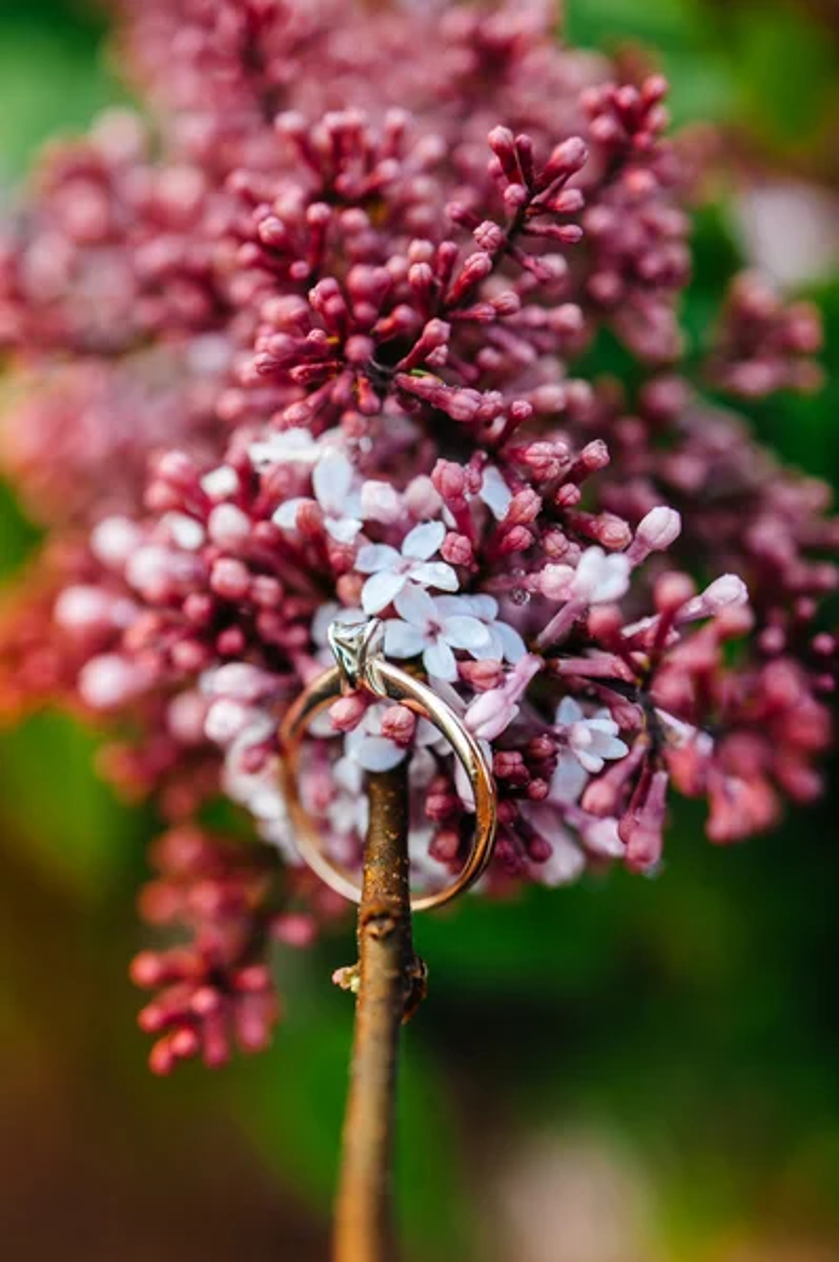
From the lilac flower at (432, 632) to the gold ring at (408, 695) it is 0.7 centimeters.
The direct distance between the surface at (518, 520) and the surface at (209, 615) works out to 3.3 centimeters.
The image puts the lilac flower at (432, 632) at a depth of 15.1 centimeters.
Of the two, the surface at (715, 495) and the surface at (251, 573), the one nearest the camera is the surface at (251, 573).
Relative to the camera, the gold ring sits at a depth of 14.7 centimeters.
